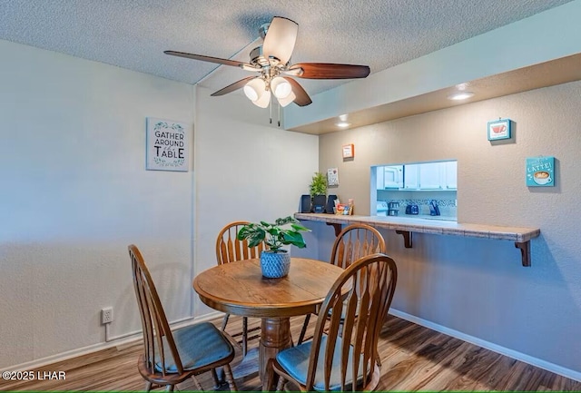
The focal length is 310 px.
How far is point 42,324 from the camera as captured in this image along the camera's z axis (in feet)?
7.07

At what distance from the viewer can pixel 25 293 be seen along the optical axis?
2104mm

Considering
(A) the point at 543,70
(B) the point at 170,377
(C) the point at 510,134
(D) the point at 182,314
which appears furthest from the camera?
(D) the point at 182,314

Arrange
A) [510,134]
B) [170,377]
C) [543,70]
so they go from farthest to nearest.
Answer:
[510,134] > [543,70] > [170,377]

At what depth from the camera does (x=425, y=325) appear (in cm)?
276

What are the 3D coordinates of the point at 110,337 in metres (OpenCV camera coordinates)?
(-1.43, 1.11, 2.42)

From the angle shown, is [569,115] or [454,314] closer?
[569,115]

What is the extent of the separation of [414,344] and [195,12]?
9.08 feet

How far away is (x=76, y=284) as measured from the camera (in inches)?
90.0

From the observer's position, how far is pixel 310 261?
225 centimetres

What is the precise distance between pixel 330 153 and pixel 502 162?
5.92 ft

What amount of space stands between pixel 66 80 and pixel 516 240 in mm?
3274

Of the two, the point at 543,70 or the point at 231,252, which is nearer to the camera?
the point at 543,70

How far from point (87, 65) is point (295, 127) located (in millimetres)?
1947

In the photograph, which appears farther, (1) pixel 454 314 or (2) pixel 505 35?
(1) pixel 454 314

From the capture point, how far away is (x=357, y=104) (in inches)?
107

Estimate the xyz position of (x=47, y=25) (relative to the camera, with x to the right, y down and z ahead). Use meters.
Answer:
(-1.47, -1.03, 1.86)

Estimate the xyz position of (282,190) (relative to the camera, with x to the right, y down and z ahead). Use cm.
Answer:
(-9, -7, 352)

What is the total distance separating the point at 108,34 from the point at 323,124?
2.02m

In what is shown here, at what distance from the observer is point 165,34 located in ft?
6.46

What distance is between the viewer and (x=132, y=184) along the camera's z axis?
2.54m

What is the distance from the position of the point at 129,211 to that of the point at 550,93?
3.23m

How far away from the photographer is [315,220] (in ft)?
11.0
